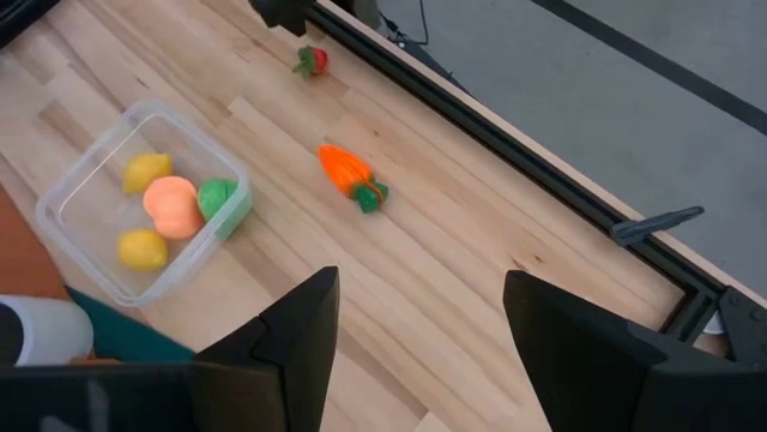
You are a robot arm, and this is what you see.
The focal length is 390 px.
- Give me the signed offset of the orange toy carrot from the camera along each of the axes x right, y down, z forward, in mm.
= [-31, -48, 406]
